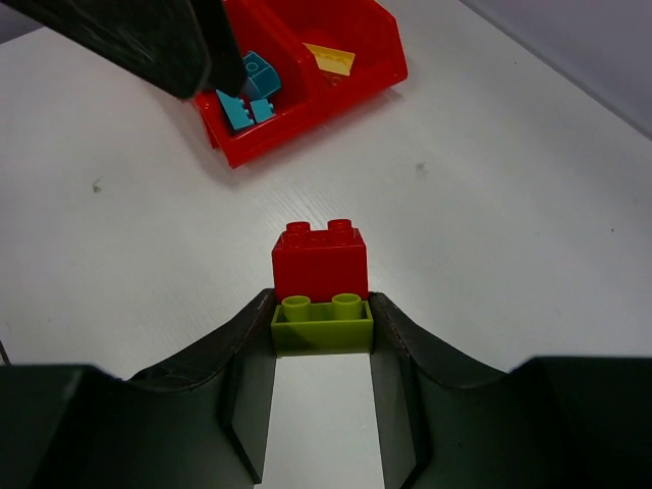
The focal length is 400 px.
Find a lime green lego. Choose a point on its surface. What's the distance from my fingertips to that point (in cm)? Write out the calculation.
Where the fingertips would meet: at (322, 299), depth ~ 14.9 cm
Lime green lego: at (336, 326), depth ~ 12.1 cm
Ahead = object depth - fingertip depth = 12.1 - 14.9 = -2.8 cm
Right of the fingertips ~ 0.4 cm
Down from the fingertips ~ 0.4 cm
Distance = sqrt(ahead**2 + right**2 + down**2) = sqrt((-2.8)**2 + 0.4**2 + 0.4**2) = 2.9 cm
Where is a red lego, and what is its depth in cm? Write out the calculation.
Location: (320, 265)
Edge pixels: (273, 264), (366, 258)
Span in pixels = sqrt((366 - 273)**2 + (264 - 258)**2) = 93 px
True span ~ 3.1 cm
Distance from the camera = focal length * true span / span in pixels = 400 * 3.1 / 93 = 13.3 cm
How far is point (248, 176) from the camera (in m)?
0.44
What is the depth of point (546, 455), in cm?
3.5
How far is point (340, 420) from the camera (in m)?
0.34
